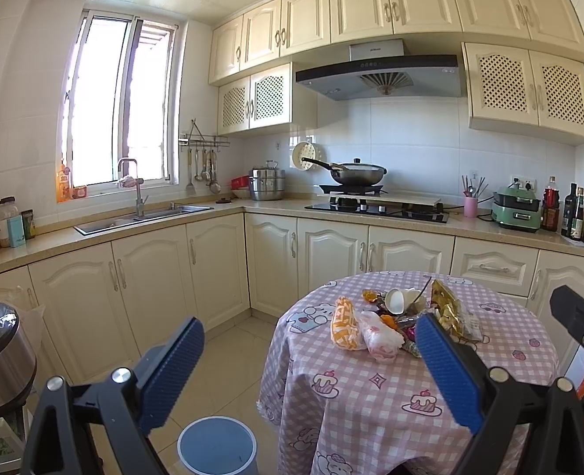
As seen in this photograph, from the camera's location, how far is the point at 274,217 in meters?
1.553

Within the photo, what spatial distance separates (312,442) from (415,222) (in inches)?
38.27

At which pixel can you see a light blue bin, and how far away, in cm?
(219, 457), 69.6 cm

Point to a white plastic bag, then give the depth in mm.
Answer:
(379, 338), 379 mm

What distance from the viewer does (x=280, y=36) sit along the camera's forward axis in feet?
4.752

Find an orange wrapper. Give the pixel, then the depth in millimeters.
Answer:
(344, 329), 421 millimeters

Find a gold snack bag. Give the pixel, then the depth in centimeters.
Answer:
[449,311], 40.4 centimeters

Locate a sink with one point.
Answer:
[134,219]

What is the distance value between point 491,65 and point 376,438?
1595mm

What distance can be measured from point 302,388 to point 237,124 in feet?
6.536

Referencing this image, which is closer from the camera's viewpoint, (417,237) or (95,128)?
(417,237)

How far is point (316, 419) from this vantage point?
0.380 m

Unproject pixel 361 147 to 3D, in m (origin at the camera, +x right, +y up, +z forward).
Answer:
(0.472, 0.622, 1.749)

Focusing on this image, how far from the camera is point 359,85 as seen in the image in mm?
1418

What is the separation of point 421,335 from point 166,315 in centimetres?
143.4

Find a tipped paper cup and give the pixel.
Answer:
(395,300)

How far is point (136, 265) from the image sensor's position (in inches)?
44.03

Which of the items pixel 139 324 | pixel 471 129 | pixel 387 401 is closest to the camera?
pixel 387 401

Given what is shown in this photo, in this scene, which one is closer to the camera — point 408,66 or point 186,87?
point 408,66

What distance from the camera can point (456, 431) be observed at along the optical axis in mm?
218

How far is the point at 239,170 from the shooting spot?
7.537 feet

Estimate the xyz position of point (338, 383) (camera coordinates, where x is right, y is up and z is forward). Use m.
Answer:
(0.063, -0.207, 0.337)

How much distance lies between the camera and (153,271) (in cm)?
119.9
